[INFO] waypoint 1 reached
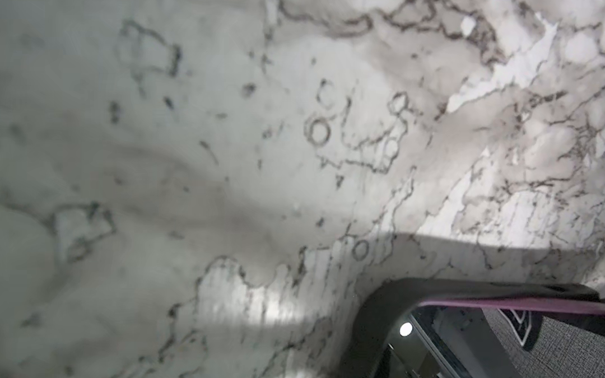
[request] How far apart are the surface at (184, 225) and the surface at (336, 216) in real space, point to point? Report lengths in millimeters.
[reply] 34 millimetres
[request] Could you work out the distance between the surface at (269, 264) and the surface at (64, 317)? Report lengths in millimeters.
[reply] 37 millimetres
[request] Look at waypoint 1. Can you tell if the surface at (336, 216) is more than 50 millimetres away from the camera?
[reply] yes
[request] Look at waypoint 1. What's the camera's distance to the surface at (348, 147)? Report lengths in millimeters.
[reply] 86 millimetres
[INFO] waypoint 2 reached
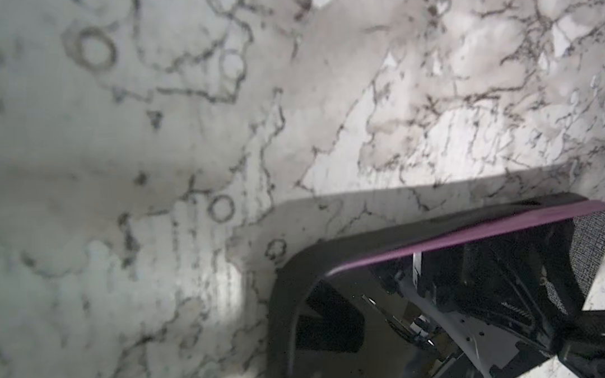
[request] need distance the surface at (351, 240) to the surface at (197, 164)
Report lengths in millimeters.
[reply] 40 millimetres
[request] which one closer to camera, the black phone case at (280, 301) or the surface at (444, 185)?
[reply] the black phone case at (280, 301)
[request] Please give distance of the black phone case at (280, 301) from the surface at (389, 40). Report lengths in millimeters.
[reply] 61 millimetres
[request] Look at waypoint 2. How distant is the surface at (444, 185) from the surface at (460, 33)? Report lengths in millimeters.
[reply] 38 millimetres
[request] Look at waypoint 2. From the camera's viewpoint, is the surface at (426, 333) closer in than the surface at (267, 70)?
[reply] no
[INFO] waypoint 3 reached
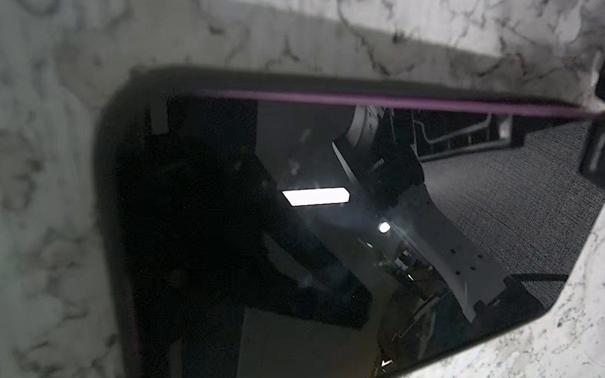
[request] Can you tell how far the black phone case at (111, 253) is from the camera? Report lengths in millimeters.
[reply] 70 millimetres
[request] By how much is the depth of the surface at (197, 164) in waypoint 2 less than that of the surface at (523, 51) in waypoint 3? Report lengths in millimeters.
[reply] 31 millimetres
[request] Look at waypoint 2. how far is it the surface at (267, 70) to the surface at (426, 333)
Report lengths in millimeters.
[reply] 80 millimetres
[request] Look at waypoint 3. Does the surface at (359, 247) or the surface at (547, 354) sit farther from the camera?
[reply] the surface at (547, 354)
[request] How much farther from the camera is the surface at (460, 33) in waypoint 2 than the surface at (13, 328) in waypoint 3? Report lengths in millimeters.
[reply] 31 millimetres
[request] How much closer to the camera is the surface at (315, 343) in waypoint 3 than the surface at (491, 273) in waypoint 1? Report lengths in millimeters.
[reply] 33 millimetres
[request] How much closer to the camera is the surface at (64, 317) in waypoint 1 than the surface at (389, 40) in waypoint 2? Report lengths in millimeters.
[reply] 21 millimetres
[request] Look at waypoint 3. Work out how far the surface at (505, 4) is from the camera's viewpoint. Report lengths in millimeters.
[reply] 97 millimetres
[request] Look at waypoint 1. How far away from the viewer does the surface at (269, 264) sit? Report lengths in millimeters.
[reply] 83 millimetres
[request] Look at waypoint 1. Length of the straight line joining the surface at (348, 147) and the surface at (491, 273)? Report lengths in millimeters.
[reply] 79 millimetres
